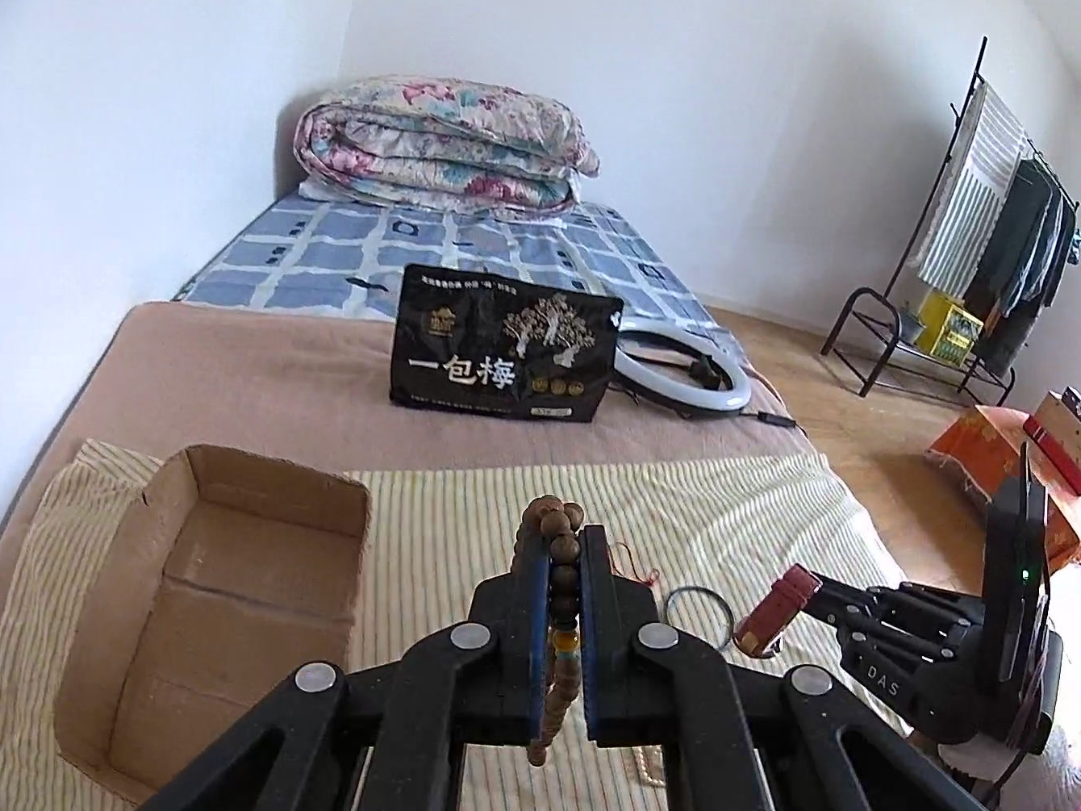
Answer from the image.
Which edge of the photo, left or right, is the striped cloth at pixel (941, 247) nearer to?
Right
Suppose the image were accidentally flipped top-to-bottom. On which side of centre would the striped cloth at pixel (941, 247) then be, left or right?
Right
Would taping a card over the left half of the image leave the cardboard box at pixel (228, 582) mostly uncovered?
No
